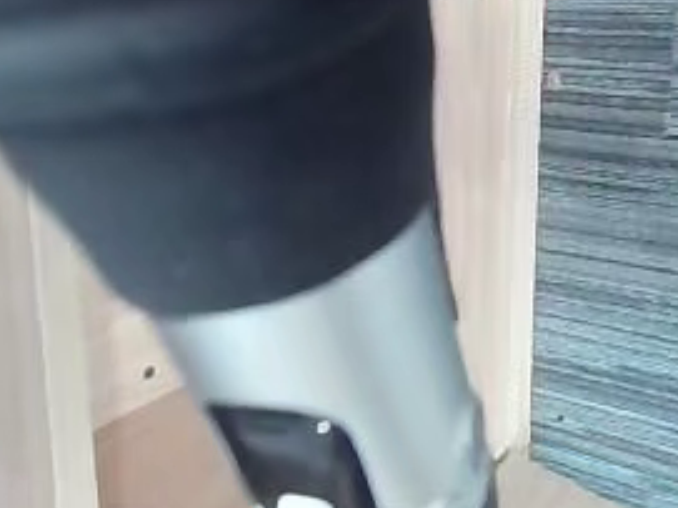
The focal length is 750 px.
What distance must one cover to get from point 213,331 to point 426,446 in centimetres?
2.5

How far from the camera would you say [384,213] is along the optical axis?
2.52 inches

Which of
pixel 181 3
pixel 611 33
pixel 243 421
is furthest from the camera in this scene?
pixel 611 33

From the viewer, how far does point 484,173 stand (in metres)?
0.646

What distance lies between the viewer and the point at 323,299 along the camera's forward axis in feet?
0.208

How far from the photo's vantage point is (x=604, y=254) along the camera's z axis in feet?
2.139

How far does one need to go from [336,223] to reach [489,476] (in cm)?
4.4

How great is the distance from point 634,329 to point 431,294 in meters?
0.638

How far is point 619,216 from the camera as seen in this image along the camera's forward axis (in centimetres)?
63.4

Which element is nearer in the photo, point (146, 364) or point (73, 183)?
point (73, 183)

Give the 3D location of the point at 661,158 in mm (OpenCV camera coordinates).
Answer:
(267, -77, 596)

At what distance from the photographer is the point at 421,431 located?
7.4 cm

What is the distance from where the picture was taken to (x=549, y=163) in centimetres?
66.0

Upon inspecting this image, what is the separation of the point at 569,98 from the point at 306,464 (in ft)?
2.011

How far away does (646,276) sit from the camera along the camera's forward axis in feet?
2.078

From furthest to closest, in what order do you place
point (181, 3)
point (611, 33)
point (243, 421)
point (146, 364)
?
point (146, 364)
point (611, 33)
point (243, 421)
point (181, 3)

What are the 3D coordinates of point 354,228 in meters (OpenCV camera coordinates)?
(0.001, -0.002, 0.062)

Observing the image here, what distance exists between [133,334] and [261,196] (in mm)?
766

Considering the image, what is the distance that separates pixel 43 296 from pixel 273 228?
29.1 cm

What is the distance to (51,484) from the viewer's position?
0.354 m

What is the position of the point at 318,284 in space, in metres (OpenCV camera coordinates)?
(-0.001, 0.002, 0.063)

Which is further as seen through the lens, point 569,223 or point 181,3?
point 569,223

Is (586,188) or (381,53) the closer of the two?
(381,53)
